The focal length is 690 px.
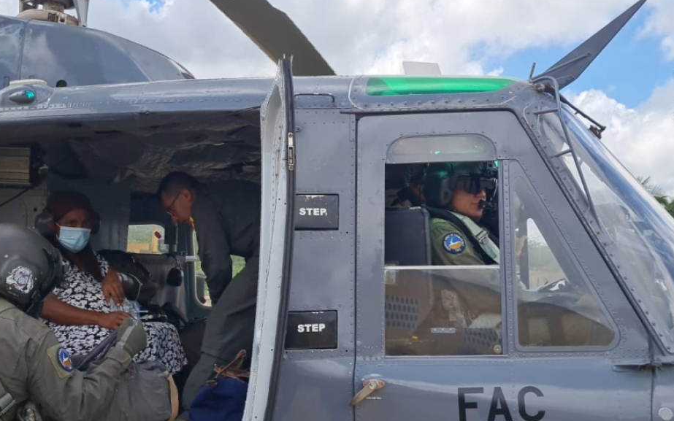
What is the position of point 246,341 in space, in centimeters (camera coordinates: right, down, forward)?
(-48, 69, 367)

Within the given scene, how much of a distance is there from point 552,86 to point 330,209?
1.04 metres

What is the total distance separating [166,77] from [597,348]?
3.66 metres

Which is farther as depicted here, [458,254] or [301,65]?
[301,65]

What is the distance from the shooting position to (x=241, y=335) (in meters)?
3.66

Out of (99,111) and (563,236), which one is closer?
(563,236)

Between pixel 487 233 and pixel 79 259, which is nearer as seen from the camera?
pixel 487 233

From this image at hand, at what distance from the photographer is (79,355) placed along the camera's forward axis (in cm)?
362

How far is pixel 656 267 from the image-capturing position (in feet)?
8.90

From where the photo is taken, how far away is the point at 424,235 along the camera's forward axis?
2.86 metres

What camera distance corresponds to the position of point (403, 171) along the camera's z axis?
3054 mm

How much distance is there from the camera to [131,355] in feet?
10.7

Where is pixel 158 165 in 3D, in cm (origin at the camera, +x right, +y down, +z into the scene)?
(-110, -27, 433)

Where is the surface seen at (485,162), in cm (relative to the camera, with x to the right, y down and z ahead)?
(61, -20, 282)

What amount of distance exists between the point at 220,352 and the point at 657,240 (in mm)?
2180

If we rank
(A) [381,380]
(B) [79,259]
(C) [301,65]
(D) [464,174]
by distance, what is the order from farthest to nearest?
1. (C) [301,65]
2. (B) [79,259]
3. (D) [464,174]
4. (A) [381,380]

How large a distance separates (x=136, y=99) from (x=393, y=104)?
46.1 inches

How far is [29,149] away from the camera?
13.8 feet

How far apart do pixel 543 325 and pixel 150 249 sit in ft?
13.1

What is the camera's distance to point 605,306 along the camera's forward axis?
2.59 meters

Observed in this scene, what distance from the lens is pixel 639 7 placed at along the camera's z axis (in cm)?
269

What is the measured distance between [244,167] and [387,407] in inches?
80.8

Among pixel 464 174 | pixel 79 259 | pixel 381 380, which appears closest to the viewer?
pixel 381 380
